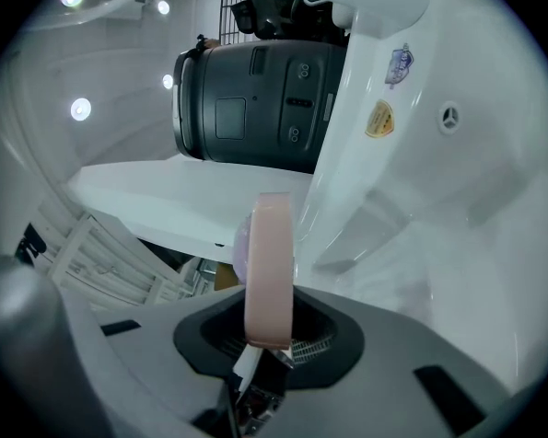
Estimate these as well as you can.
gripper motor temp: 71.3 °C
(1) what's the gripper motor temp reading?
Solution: 71.3 °C
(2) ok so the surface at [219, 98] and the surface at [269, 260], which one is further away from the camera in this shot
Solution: The surface at [219, 98]
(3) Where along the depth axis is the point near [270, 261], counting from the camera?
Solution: 0.083 m
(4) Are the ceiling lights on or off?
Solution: The ceiling lights are on.
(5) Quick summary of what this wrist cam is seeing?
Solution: A fisheye view of a glossy white basin-like surface with stickers on it, a dark grey machine near the top, and a pale pink block-like object in front of the gripper.
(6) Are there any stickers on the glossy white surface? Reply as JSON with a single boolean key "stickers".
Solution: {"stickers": true}
